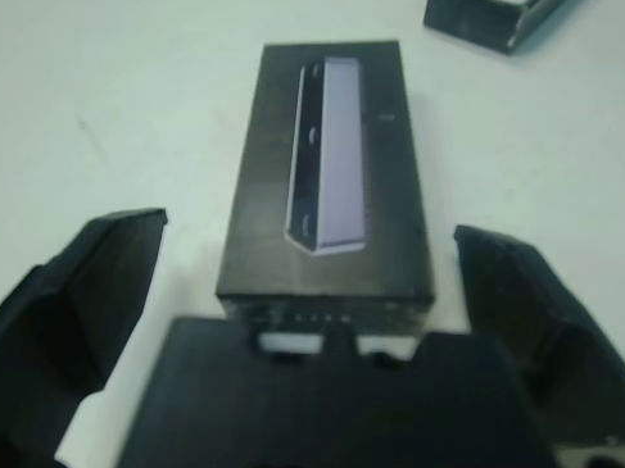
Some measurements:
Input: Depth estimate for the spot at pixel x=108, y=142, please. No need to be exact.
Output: Approx. 17 centimeters.
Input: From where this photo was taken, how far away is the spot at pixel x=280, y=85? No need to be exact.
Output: Approx. 14 centimeters.
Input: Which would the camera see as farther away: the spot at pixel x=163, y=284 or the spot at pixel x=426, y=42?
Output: The spot at pixel x=426, y=42.
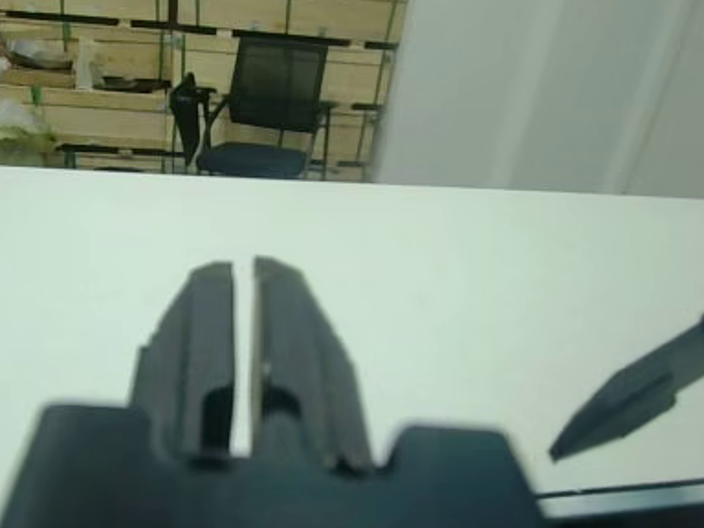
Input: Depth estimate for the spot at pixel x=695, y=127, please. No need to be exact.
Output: Approx. 227 centimeters.
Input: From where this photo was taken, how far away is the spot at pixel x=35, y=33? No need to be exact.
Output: Approx. 208 centimeters.
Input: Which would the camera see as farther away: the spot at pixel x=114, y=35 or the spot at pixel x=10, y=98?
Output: The spot at pixel x=114, y=35.
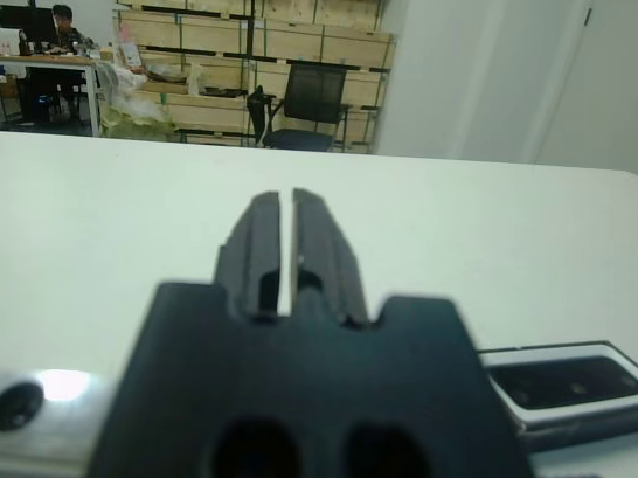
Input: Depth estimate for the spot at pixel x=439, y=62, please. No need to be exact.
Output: Approx. 209 centimeters.
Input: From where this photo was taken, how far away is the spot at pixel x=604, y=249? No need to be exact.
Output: Approx. 42 centimeters.
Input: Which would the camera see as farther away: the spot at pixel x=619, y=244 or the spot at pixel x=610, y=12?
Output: The spot at pixel x=610, y=12.
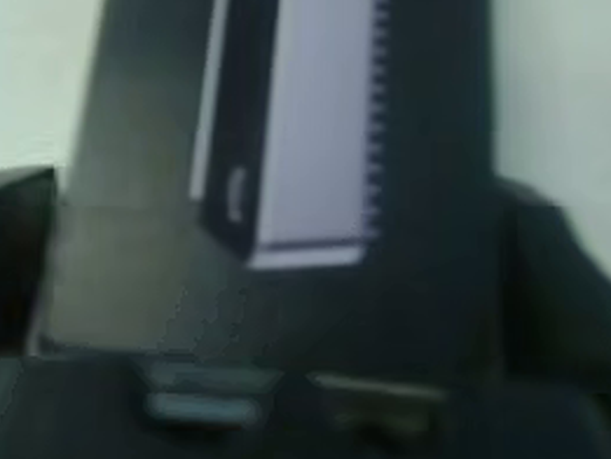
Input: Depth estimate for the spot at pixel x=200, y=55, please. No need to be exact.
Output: Approx. 10 centimeters.
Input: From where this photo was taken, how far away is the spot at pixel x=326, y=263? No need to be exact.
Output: Approx. 9 centimeters.
